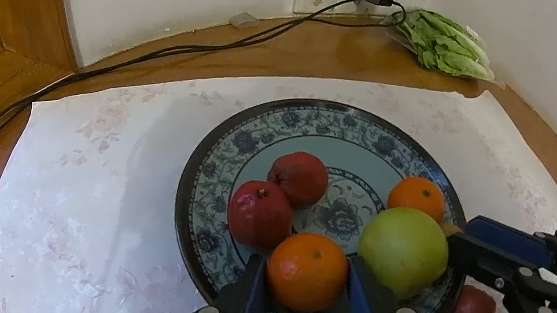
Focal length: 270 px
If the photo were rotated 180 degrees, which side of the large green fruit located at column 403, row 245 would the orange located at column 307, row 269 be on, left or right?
right

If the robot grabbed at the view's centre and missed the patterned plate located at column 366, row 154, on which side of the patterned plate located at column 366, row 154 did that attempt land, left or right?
left

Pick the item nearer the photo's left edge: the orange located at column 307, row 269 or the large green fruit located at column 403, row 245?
the orange

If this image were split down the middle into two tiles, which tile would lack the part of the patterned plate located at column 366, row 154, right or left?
left

